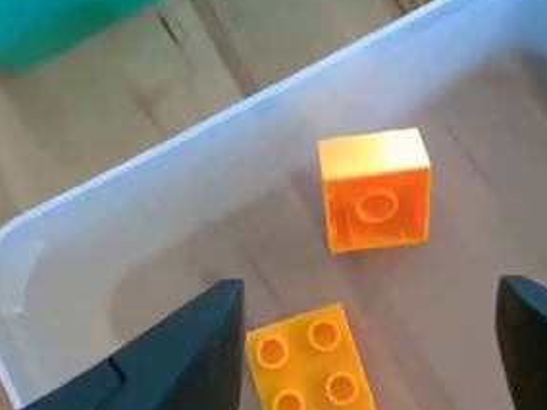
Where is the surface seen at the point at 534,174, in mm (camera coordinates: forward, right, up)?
(212, 91, 11)

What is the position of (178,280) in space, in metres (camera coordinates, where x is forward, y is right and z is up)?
(0.215, -0.032, -0.025)

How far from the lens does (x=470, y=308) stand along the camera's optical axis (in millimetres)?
205

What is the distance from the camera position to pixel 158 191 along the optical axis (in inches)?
8.23

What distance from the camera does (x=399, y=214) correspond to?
7.45 inches

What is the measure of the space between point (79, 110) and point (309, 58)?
0.279 ft

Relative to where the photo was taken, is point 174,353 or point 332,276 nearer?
point 174,353

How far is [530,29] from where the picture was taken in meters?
0.212

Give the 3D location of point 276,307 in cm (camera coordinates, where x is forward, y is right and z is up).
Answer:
(21.0, 0.1, -3.4)

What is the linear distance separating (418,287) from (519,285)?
112mm

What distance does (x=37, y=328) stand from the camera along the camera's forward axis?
215mm

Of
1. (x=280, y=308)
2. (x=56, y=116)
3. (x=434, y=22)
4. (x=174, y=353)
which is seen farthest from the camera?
(x=56, y=116)

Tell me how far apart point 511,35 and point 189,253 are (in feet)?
0.449

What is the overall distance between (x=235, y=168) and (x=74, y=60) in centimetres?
7.4

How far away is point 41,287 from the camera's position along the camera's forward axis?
21.8 cm

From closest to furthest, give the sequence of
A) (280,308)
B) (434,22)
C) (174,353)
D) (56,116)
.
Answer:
(174,353) < (434,22) < (280,308) < (56,116)

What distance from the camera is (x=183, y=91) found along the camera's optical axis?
0.229 meters

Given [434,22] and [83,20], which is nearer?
[434,22]

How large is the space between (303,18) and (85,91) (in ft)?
0.276

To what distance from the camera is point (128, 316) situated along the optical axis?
214 millimetres

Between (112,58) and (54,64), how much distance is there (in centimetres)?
2.1

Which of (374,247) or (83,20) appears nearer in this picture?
(374,247)

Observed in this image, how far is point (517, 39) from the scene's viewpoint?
0.217 metres
